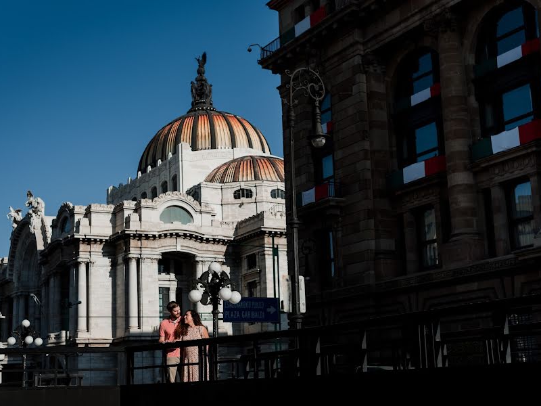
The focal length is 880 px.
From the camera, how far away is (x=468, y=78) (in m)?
29.8

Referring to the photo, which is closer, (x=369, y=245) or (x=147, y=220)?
(x=369, y=245)

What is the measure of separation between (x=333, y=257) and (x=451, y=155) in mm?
7284

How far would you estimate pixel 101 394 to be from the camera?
1772 centimetres

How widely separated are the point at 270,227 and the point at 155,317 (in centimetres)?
1214

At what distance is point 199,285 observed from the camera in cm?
7242

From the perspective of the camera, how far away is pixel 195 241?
75.0 metres

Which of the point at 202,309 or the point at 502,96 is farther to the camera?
the point at 202,309

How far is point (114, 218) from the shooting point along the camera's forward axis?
248 ft

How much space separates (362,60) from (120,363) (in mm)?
18426

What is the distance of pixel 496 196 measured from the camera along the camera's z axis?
92.7 feet

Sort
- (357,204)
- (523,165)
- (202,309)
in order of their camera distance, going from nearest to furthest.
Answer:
(523,165), (357,204), (202,309)

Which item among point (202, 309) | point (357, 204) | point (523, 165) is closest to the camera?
point (523, 165)

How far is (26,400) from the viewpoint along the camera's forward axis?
57.1 ft

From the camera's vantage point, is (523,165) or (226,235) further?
(226,235)

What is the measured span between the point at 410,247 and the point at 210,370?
16.8m

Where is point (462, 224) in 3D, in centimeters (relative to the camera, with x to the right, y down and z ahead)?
(627, 69, 2866)

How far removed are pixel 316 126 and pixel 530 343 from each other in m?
9.05

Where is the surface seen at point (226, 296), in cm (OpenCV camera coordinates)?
(-158, 331, 3120)

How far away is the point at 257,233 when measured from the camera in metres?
74.2

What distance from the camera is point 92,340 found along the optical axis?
71.5 metres

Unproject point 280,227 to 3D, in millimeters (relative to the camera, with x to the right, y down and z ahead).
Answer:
(880, 2016, 73647)

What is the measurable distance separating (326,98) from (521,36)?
9.41 m
